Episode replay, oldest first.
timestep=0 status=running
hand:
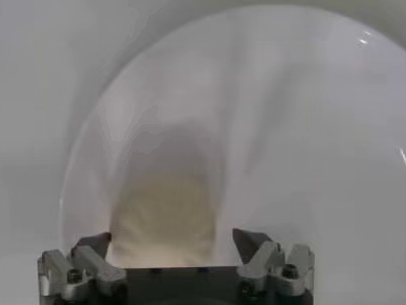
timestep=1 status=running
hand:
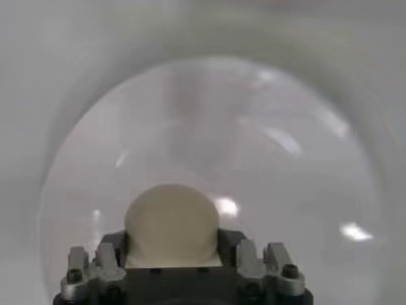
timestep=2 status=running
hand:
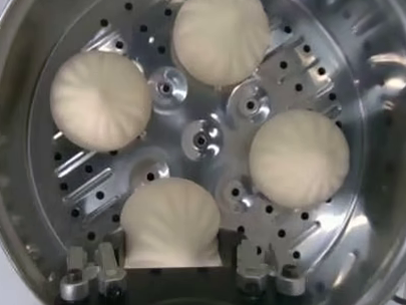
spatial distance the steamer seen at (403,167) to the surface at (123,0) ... 24.7 centimetres
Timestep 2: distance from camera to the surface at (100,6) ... 26.6 centimetres
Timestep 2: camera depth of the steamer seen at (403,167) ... 24.6 centimetres
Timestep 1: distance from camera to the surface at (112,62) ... 31.1 centimetres
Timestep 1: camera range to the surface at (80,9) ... 30.8 centimetres
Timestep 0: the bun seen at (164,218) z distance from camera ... 26.7 centimetres
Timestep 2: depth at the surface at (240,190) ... 27.8 centimetres
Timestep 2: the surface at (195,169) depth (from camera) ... 27.3 centimetres
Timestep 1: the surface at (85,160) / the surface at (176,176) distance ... 8.4 centimetres
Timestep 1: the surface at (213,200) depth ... 31.7 centimetres
